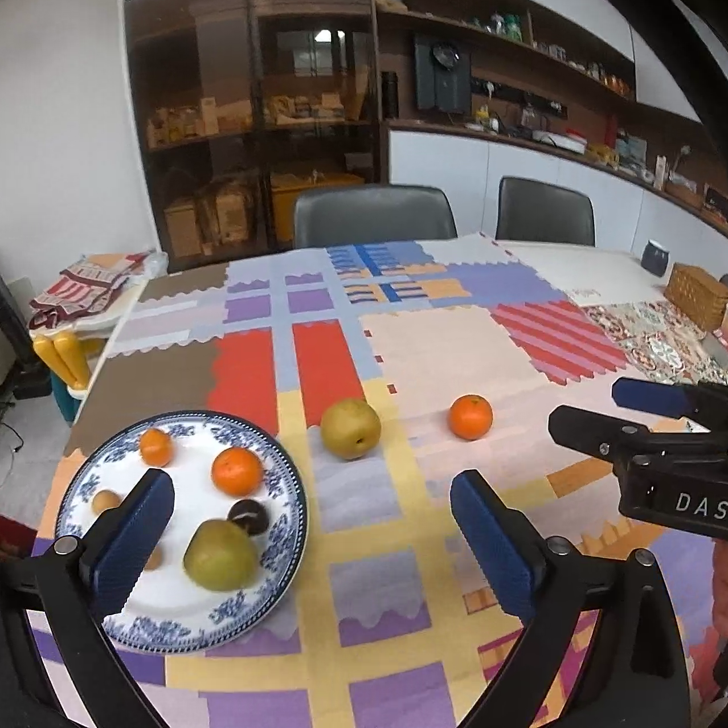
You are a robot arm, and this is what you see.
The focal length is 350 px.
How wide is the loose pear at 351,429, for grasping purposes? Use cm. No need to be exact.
about 5cm
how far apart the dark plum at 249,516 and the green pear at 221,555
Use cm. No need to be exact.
about 4cm
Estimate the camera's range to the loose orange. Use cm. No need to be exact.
about 28cm
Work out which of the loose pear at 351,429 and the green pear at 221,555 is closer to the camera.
the green pear
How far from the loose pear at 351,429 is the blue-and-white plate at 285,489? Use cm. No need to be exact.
about 7cm
